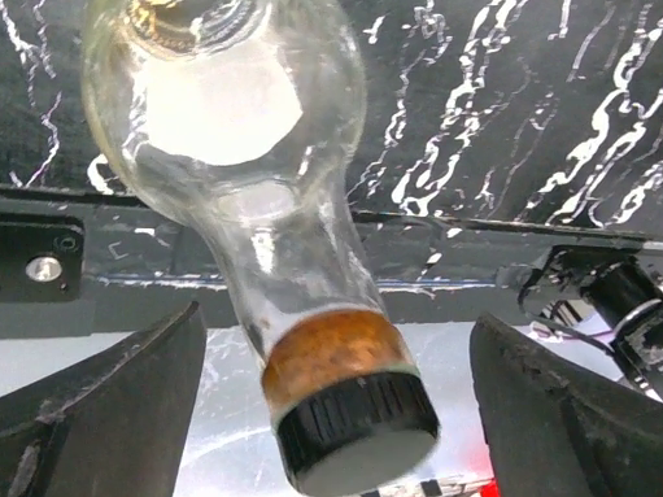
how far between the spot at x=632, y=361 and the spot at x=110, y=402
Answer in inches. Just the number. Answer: 20.8
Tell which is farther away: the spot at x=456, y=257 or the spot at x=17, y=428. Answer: spot at x=456, y=257
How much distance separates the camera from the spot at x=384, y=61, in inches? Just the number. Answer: 13.2
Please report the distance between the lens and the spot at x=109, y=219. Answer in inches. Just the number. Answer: 14.1
